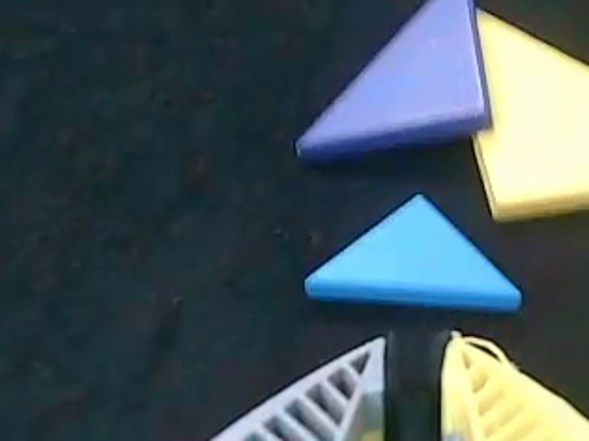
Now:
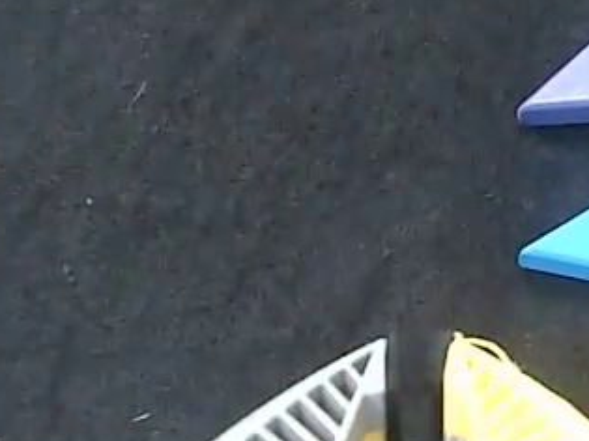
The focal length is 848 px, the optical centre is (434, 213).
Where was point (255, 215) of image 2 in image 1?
[39, 281]
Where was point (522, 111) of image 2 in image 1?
[301, 148]
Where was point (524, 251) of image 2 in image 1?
[310, 280]
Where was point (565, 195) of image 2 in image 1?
[349, 223]
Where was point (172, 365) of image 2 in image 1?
out of view
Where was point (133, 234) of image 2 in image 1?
out of view
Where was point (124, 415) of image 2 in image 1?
out of view
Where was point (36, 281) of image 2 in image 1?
out of view
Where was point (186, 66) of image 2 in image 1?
out of view
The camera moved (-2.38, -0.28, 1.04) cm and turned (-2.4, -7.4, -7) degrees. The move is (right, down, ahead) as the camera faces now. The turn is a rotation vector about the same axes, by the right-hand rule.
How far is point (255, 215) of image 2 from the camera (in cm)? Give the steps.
Match in image 1: (39, 281)
Lens distortion: small
Without the rotation = (39, 281) rotated by (2.4, 7.4, 7) degrees = (163, 203)
Shift in x = 163 - 255 = -92 px
Pixels from centre = 163 - 434 = -271 px
Depth = (focal length * move right - pixels from centre * move ahead) / shift = (848 * (-2.38) - (-271) * 1.04) / (-92) = (-2018.24 - (-281.84)) / (-92) = -1736.4 / (-92) = 18.9 cm
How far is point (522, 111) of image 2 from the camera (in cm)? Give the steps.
Match in image 1: (301, 148)
Lens distortion: small
Without the rotation = (301, 148) rotated by (2.4, 7.4, 7) degrees = (422, 104)
Shift in x = 422 - 522 = -100 px
Pixels from centre = 422 - 434 = -12 px
Depth = (focal length * move right - pixels from centre * move ahead) / shift = (848 * (-2.38) - (-12) * 1.04) / (-100) = (-2018.24 - (-12.48)) / (-100) = -2005.76 / (-100) = 20.1 cm
